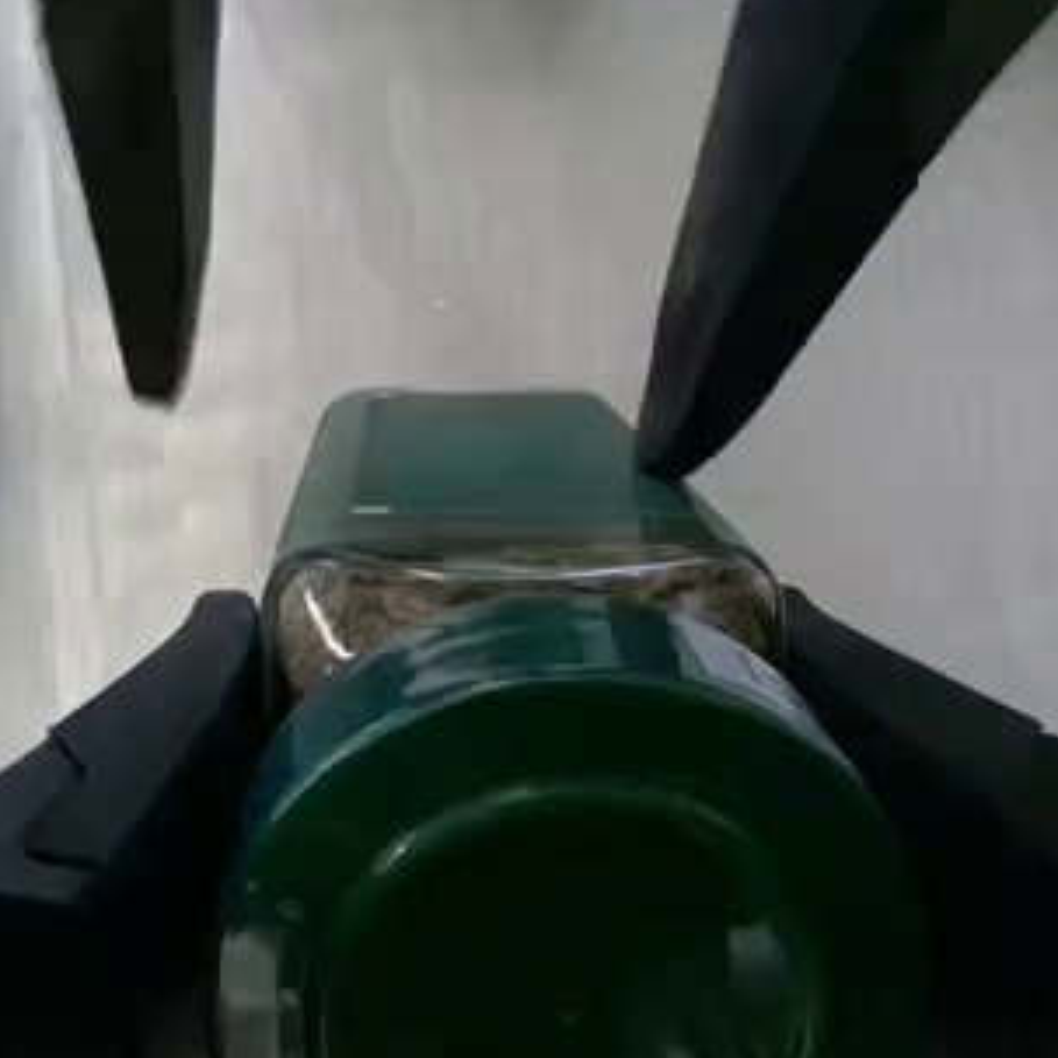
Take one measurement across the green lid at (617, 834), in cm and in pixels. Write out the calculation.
True size ≈ 3.7 cm
Edge pixels: (246, 834), (892, 834)
Apparent size = 892 − 246 = 646 px
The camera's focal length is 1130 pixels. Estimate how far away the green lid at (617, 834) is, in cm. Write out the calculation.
Distance = focal length × true size ÷ apparent size = 1130 × 3.7 ÷ 646 = 6.5 cm
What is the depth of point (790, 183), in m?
0.095
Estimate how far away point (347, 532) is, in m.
0.094
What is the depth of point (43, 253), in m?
0.333
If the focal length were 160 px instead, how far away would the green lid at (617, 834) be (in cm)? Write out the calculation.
Distance = focal length × true size ÷ apparent size = 160 × 3.7 ÷ 646 = 0.9 cm
